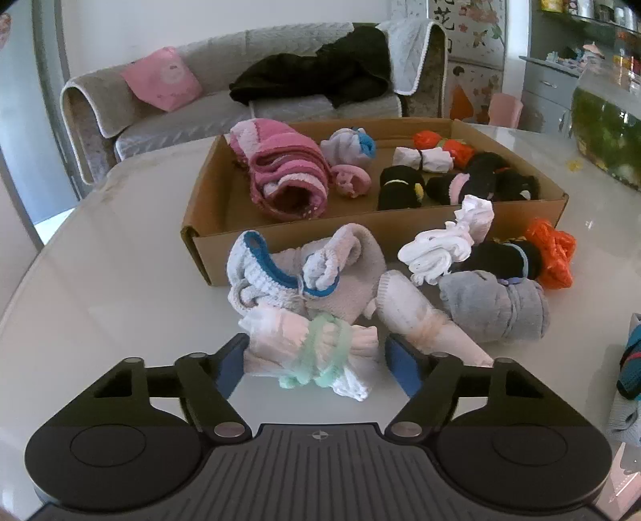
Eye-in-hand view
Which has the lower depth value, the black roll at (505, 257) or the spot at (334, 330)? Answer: the spot at (334, 330)
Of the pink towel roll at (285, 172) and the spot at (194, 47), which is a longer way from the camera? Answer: the spot at (194, 47)
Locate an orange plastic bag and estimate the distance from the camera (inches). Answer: (551, 253), 7 inches
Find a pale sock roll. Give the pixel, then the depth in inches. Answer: (417, 317), 6 inches
